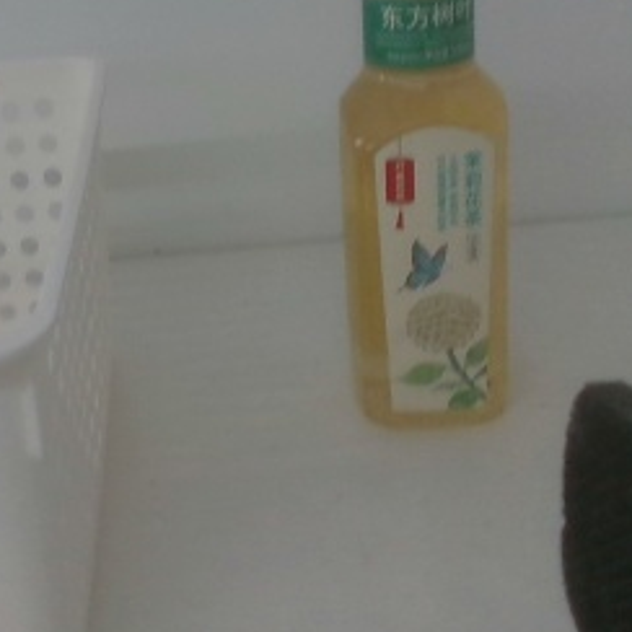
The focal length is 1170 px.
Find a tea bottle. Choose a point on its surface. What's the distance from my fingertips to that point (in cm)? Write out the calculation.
Where the fingertips would meet: pixel (220, 466), depth ≈ 11.9 cm
Tea bottle: pixel (423, 180), depth ≈ 41.1 cm
Ahead = object depth − fingertip depth = 41.1 − 11.9 = 29.2 cm
Right of the fingertips ≈ 8.0 cm
Down from the fingertips ≈ -3.0 cm
Distance = √(ahead² + right² + down²) = √(29.2² + 8.0² + (-3.0)²) = 30.4 cm
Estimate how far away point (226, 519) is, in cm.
43.6
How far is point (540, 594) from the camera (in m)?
0.383
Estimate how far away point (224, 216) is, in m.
0.651
